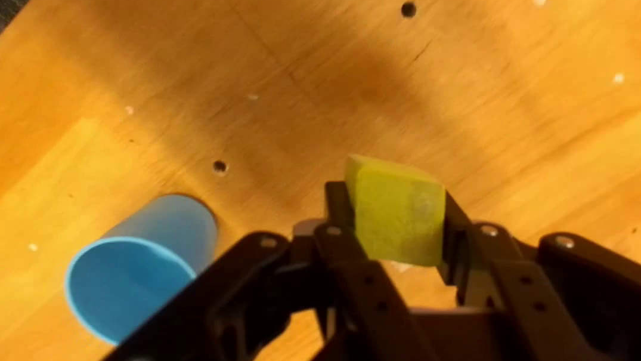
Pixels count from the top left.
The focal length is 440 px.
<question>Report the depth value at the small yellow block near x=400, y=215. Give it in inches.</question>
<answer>5.7in</answer>
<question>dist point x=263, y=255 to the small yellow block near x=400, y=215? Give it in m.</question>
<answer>0.053m</answer>
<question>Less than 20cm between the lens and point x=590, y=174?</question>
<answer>No</answer>
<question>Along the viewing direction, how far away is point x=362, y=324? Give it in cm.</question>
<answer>8.2cm</answer>
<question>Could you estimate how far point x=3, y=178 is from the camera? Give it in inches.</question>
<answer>12.0in</answer>
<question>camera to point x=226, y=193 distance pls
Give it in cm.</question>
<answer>30.6cm</answer>
